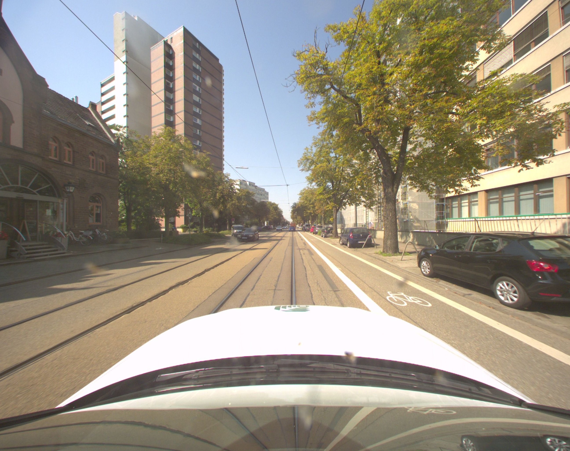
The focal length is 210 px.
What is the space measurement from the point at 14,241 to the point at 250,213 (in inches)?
1759

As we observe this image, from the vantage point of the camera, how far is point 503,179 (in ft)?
59.5

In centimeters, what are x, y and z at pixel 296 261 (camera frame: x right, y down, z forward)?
(35, 161, 936)

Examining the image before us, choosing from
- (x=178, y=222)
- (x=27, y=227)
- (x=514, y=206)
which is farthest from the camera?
(x=178, y=222)

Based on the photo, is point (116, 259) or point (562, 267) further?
point (116, 259)

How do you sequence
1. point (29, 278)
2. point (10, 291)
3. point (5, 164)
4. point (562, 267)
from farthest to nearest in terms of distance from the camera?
1. point (5, 164)
2. point (29, 278)
3. point (10, 291)
4. point (562, 267)

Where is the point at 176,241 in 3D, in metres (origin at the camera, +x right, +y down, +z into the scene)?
(-10.24, 1.52, 19.50)

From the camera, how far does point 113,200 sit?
1786 centimetres

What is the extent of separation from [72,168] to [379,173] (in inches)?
802

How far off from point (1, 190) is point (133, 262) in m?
5.93

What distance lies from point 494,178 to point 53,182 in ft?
104

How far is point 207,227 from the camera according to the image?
180ft

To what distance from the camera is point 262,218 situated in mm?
78825

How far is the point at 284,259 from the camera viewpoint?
1017cm

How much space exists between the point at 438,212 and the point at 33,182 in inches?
1348

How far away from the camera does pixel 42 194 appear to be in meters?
11.4

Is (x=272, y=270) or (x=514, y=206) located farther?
(x=514, y=206)

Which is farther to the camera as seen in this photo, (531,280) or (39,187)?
(39,187)

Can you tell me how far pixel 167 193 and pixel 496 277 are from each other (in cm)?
2351

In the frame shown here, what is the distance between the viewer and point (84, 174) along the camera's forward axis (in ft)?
50.5

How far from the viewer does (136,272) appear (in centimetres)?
754

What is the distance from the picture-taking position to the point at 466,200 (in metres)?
22.7

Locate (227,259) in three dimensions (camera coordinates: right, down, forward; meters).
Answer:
(-2.92, 1.68, 10.16)
